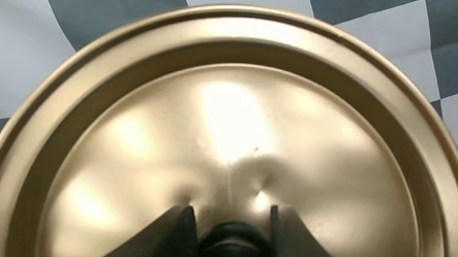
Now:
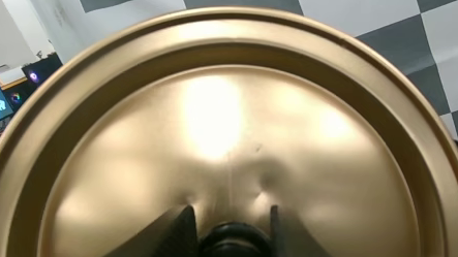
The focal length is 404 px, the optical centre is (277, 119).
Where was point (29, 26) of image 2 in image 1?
out of view
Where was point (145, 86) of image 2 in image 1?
moved
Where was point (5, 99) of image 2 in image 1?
out of view
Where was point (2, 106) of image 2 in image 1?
out of view
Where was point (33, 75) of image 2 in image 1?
out of view
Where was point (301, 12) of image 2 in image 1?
hidden
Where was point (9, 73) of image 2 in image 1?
out of view
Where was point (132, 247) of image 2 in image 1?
on the gripper
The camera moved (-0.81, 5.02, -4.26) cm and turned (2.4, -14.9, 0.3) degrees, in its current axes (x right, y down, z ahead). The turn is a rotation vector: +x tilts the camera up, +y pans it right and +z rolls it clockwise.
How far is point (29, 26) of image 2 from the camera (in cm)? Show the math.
Same point in image 1: out of view, so can't triangulate
Estimated depth ≈ 390.3 cm
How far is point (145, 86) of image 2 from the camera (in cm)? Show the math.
Same point in image 1: it moved, so can't triangulate
Estimated depth ≈ 14.9 cm
